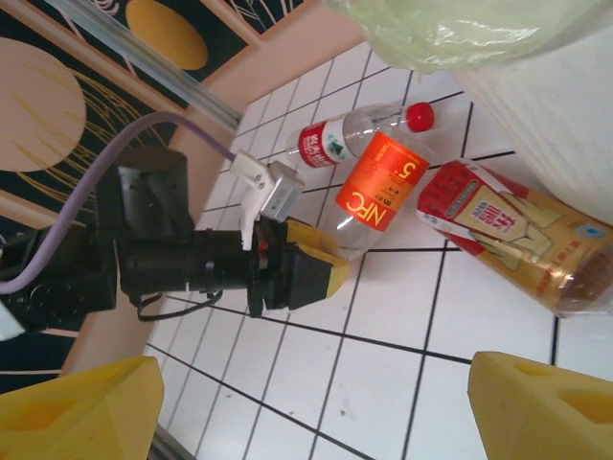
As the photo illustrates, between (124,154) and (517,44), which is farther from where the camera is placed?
(124,154)

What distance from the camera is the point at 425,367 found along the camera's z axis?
0.330m

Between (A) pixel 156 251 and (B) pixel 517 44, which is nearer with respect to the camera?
(B) pixel 517 44

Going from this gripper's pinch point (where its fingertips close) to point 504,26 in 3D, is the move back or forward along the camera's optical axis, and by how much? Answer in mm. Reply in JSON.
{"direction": "forward", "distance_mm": 24}

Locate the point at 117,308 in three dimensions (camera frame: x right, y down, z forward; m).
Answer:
(-0.399, 0.156, 0.793)

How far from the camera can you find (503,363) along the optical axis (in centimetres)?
8.0

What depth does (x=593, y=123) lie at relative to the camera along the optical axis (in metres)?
0.150

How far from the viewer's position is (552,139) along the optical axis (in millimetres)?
180

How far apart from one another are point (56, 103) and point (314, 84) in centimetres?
51.7

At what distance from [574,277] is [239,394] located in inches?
16.05

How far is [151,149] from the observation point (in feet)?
1.025

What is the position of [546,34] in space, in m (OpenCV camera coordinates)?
(0.070, -0.058, 0.109)

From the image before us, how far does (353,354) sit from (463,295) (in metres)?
0.127

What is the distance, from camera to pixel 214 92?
0.936 metres

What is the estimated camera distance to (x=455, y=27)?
0.129 metres

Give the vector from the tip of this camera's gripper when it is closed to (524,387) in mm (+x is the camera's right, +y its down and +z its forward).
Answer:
(39, -6, -23)

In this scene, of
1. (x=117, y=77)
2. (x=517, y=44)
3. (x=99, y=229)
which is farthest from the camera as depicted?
(x=117, y=77)

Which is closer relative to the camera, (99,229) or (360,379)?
(99,229)

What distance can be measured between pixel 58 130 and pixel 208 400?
0.606 m

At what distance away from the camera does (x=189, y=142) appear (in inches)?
36.37

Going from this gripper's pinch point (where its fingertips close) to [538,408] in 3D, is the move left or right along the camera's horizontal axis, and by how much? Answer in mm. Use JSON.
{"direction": "right", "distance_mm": 39}

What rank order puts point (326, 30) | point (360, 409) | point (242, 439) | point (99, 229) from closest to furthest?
point (99, 229) < point (360, 409) < point (242, 439) < point (326, 30)

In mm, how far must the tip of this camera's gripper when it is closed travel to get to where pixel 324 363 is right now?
338

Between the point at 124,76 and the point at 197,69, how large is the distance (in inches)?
6.36

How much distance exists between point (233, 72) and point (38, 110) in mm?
395

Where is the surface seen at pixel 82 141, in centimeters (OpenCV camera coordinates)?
(-46.2, -19.2, 77.6)

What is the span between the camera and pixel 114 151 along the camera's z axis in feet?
0.892
